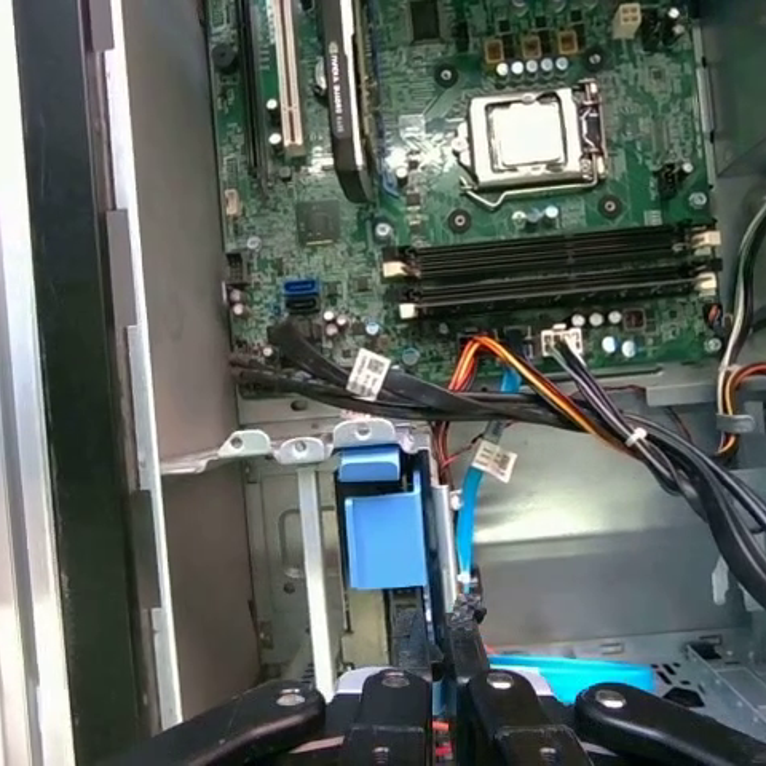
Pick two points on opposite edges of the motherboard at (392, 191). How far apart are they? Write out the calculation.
Real size ≈ 24.5 cm
Edges: (222, 191), (709, 191)
Apparent size = 709 - 222 = 487 px
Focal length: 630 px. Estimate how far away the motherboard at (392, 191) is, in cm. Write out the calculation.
Depth = focal length · real size / apparent size = 630 · 24.5 / 487 = 31.7 cm
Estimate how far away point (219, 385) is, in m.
0.295
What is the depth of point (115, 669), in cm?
16.4
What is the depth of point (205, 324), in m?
0.279
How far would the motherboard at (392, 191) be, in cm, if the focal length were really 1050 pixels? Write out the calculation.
Depth = focal length · real size / apparent size = 1050 · 24.5 / 487 = 52.8 cm
